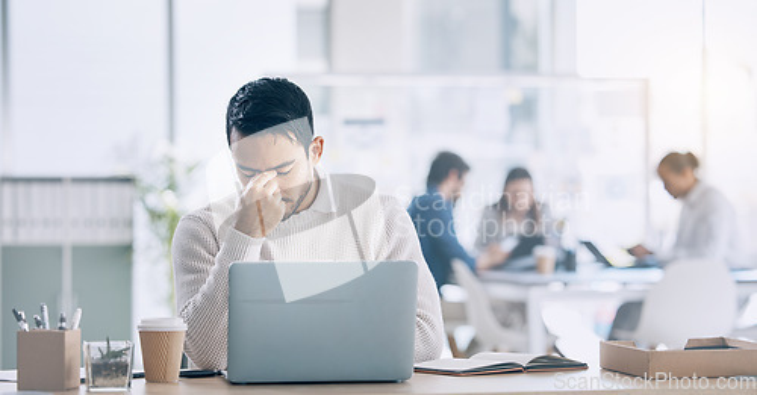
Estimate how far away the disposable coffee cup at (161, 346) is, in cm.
298.5
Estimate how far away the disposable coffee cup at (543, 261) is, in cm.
751.4
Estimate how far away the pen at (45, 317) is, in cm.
299.0
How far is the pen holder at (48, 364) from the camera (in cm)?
289.1
